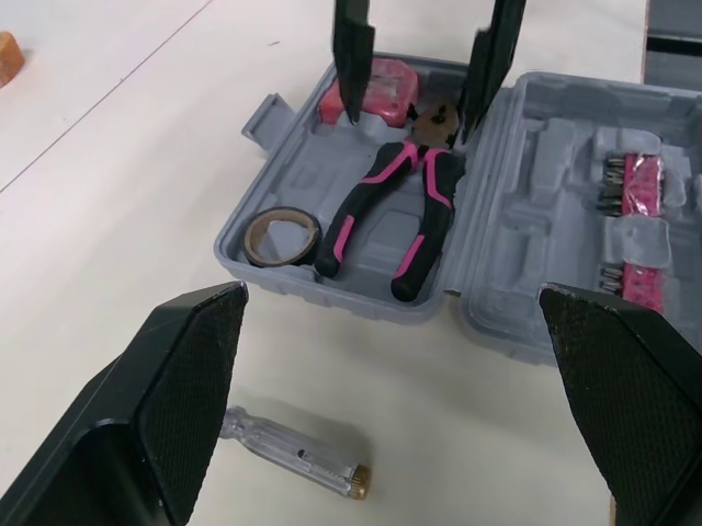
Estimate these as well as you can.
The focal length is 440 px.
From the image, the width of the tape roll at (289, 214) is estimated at 4.2 cm.
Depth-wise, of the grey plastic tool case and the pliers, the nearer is the grey plastic tool case.
